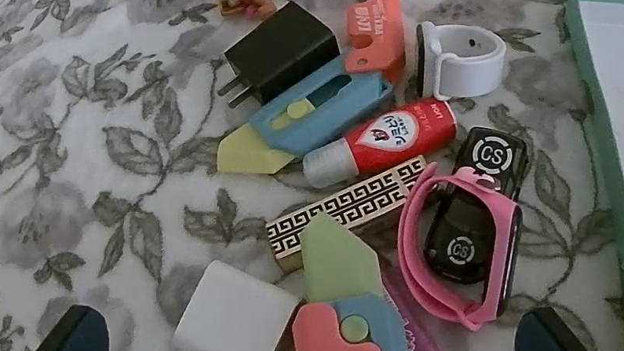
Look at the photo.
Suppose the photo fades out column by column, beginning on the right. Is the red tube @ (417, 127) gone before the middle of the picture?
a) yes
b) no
a) yes

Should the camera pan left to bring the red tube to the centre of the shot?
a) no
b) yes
a) no

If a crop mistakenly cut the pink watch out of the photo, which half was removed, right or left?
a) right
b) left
a) right

